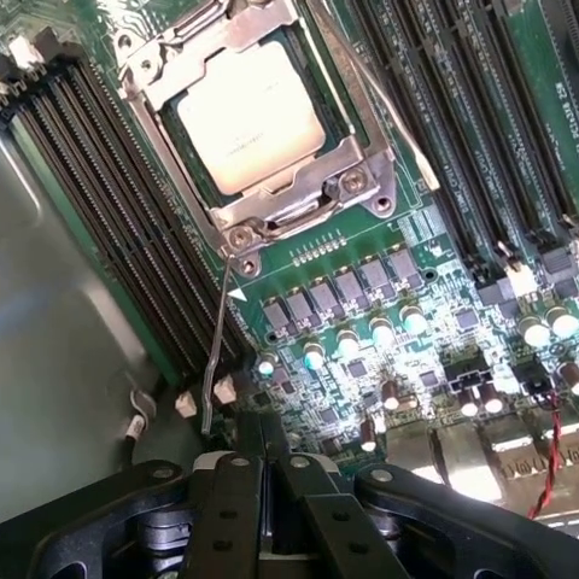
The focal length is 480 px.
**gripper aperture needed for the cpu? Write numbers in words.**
Four centimetres.

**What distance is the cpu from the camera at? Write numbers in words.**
Sixteen centimetres.

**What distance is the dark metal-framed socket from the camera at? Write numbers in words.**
Sixteen centimetres.

